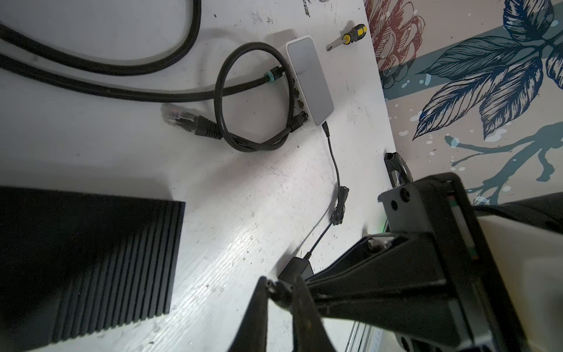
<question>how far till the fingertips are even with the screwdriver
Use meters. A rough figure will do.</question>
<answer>About 0.39 m.</answer>
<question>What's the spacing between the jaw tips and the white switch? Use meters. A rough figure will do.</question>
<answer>About 0.24 m.</answer>
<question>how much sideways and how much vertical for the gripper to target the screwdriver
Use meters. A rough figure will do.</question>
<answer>0.14 m to the right / 0.14 m up.</answer>
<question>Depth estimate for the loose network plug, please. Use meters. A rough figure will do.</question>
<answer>About 0.15 m.</answer>
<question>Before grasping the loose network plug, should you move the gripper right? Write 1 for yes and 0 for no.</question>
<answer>0</answer>
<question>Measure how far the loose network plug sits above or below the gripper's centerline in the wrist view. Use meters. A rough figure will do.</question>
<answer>0.06 m up.</answer>
